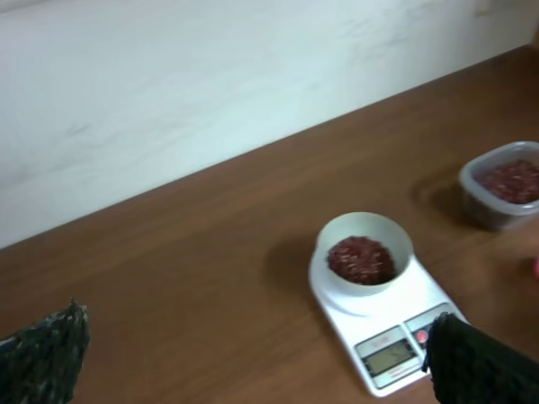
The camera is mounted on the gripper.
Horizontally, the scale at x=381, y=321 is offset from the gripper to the right.
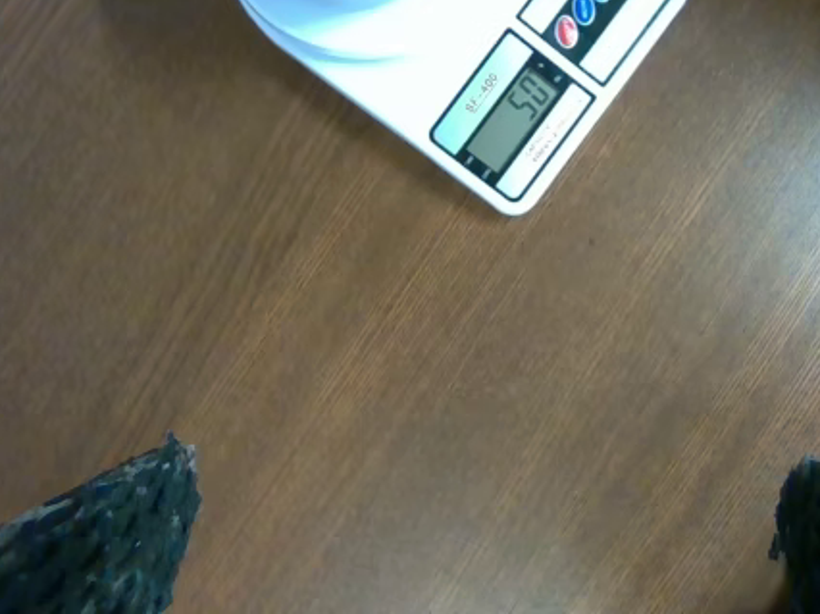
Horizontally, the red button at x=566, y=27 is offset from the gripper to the right.
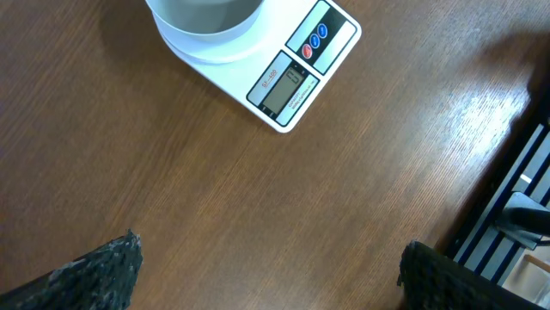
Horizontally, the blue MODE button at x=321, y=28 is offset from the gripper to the right.
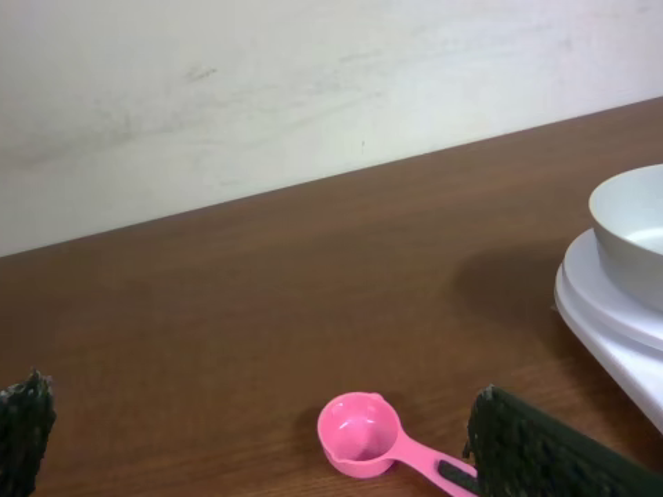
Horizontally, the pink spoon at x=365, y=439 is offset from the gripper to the right.
